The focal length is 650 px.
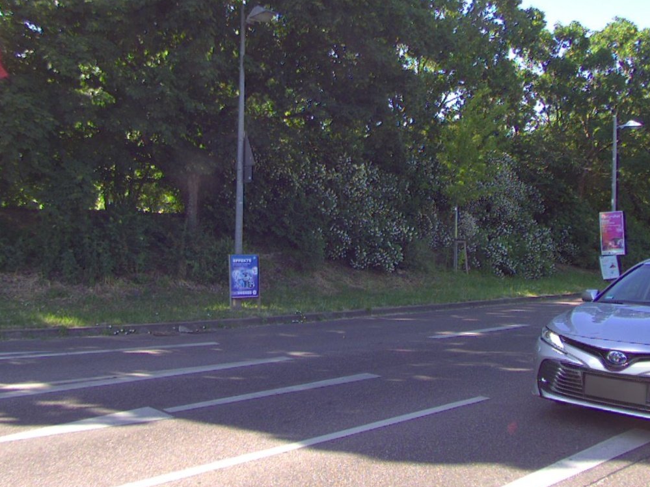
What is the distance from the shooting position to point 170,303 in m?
13.6

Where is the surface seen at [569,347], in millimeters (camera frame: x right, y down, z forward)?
(2130, 882, 5974)

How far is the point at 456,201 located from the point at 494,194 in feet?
7.51

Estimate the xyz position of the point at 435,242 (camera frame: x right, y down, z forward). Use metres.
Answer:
(4.10, -0.04, 24.94)

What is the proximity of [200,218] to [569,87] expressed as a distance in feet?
59.4

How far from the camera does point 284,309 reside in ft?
44.3

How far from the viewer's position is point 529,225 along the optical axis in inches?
1179

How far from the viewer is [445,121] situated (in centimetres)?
2595

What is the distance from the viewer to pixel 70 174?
12705 mm

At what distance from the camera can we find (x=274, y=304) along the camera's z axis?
14.2 metres

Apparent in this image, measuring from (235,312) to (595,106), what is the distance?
1103 inches

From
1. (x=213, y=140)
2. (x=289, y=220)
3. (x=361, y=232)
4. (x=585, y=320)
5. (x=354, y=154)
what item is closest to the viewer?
(x=585, y=320)

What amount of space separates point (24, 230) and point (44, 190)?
108 inches

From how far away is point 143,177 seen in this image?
65.4 ft

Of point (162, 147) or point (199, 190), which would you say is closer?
point (162, 147)

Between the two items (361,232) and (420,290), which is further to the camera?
(361,232)

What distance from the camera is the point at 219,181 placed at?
19.6 meters

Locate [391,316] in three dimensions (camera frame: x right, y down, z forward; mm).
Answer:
(1402, 1527, 14224)

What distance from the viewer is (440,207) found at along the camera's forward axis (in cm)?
2574

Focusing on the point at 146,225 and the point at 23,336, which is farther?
the point at 146,225

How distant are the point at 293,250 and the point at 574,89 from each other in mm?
16727

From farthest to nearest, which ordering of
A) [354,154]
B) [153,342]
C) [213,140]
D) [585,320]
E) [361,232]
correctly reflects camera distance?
[354,154], [361,232], [213,140], [153,342], [585,320]

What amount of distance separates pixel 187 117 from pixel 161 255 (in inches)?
149
